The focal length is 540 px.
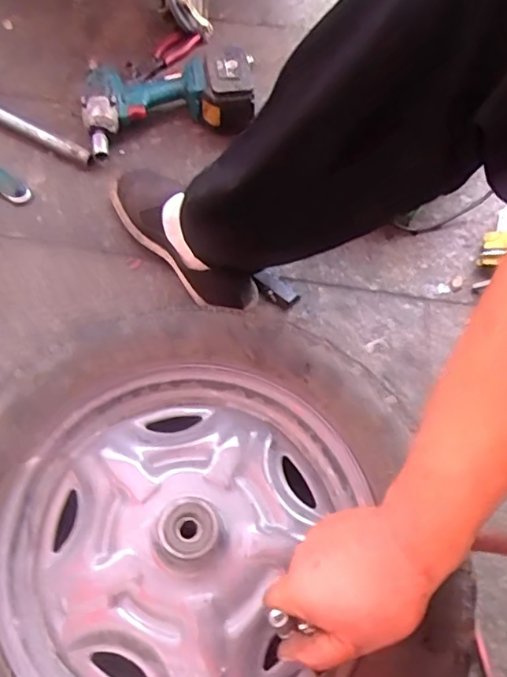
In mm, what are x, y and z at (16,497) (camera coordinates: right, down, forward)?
(-211, 142, 468)

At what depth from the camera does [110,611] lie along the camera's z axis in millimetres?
434

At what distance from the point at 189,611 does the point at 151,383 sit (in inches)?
8.31

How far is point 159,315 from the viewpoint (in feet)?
1.84

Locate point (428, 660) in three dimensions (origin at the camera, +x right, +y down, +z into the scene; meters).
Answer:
(0.131, 0.241, 0.405)

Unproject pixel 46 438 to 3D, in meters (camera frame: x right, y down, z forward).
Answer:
(-0.193, 0.093, 0.493)

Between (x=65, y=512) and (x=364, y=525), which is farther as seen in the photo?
(x=65, y=512)

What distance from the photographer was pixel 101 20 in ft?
3.40

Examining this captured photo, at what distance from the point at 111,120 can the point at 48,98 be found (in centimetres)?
18.0

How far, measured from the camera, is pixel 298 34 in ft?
3.61

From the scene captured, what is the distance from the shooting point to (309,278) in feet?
2.39

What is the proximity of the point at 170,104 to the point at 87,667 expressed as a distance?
2.567ft

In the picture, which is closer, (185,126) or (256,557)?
(256,557)

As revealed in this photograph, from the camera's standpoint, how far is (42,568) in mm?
456

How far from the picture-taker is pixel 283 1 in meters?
1.19

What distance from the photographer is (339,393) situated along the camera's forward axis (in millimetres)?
526

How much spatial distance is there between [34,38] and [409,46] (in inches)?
35.62

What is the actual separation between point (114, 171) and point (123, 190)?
108 millimetres

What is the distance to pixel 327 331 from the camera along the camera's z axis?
27.05 inches

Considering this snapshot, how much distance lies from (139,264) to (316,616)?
0.50m

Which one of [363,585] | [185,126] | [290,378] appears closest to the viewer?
[363,585]

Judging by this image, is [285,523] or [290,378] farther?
[290,378]

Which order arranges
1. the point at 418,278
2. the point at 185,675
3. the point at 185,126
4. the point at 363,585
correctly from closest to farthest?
the point at 363,585 < the point at 185,675 < the point at 418,278 < the point at 185,126
